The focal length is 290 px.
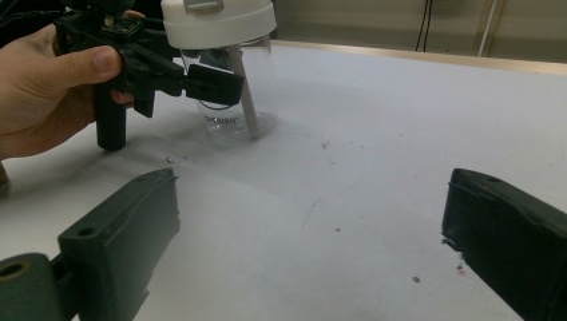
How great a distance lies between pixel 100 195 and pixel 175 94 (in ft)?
0.326

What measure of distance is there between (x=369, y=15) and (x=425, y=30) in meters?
0.263

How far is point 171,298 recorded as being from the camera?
146 millimetres

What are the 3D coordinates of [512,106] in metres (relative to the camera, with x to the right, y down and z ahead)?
(0.204, -0.048, 0.255)

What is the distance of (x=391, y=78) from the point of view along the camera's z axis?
1.091 ft

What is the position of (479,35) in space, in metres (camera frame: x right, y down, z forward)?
(0.815, -0.518, 1.197)

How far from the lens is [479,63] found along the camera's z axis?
0.379 meters

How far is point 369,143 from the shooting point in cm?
23.4

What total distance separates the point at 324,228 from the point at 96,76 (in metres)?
0.169

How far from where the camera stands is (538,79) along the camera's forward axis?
0.947 feet

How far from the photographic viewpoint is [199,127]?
289mm

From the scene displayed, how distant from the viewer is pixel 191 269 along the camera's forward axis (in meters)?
0.159

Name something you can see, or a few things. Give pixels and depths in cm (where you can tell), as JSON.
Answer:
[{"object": "pale straw-like tube", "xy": [250, 109], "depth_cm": 23.6}, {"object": "clear plastic jar", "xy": [226, 127]}]

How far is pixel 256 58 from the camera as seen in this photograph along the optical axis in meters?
0.216

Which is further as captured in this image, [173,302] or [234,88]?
[234,88]

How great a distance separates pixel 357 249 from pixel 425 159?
9.7 cm

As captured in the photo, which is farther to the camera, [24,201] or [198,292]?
[24,201]

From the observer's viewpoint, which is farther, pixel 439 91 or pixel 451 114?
pixel 439 91
